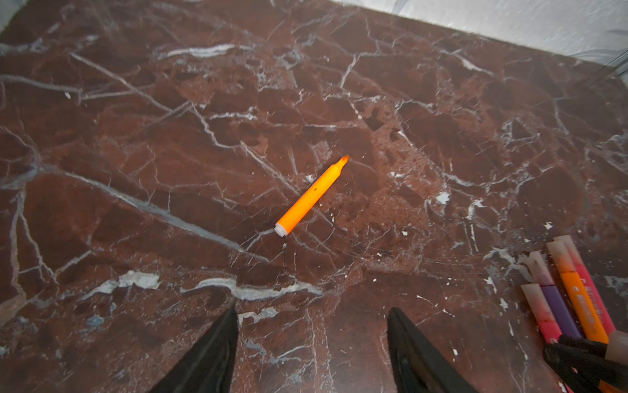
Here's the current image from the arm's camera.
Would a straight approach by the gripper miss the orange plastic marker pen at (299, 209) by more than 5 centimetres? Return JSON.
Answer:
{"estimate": false}
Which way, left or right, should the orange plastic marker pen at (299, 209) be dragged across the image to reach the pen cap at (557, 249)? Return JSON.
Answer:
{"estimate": "right"}
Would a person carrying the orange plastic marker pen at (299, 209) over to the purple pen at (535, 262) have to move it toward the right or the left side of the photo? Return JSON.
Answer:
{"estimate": "right"}
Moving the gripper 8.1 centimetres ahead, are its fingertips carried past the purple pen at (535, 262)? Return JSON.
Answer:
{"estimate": false}
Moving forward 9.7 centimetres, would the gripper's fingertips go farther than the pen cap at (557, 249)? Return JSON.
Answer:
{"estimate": false}
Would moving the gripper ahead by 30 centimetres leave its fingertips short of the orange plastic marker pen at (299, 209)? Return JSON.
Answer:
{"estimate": false}
